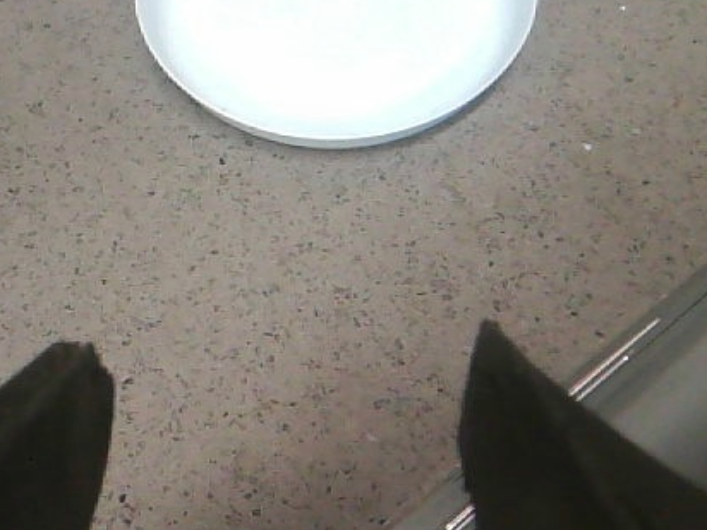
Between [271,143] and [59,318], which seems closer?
[59,318]

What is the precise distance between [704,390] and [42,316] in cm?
24.7

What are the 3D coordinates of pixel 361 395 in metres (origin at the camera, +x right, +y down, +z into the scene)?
(0.003, 0.047, 0.312)

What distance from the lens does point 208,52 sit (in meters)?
0.376

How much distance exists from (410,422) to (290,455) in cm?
4.5

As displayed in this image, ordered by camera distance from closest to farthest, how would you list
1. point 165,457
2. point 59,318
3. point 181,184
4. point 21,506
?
point 21,506, point 165,457, point 59,318, point 181,184

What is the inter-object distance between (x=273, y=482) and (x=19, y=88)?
8.40 inches

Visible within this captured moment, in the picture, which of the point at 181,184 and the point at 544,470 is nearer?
the point at 544,470

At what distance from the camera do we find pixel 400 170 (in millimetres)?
356

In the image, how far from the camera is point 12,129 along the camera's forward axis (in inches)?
14.24

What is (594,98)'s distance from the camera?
37.6 centimetres

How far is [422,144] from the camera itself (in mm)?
362

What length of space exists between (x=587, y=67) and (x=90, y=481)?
327 mm

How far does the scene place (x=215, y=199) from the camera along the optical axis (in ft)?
1.141

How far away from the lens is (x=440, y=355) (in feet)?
1.051

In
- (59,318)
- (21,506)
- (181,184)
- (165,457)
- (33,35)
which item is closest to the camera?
(21,506)

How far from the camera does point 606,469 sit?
8.8 cm

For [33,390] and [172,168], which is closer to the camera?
[33,390]

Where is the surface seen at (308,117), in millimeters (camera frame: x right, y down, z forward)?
(-20, -64, 361)

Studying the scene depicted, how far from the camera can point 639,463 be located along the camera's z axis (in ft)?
0.294

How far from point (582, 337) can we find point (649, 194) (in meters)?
0.072

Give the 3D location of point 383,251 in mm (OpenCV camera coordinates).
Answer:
(12, -6, 339)

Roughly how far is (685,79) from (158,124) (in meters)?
0.233
